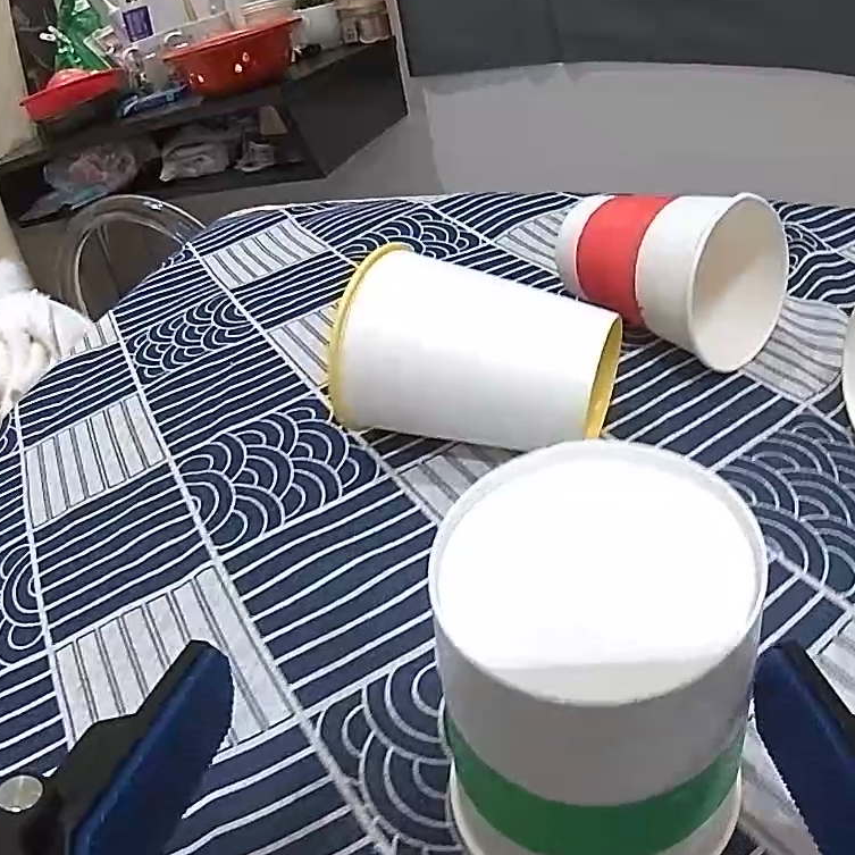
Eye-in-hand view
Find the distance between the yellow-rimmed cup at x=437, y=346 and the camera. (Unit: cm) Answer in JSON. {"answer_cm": 23.2}
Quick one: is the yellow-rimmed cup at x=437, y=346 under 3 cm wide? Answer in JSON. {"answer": false}
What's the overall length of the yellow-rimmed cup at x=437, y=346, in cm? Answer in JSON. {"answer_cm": 10.7}
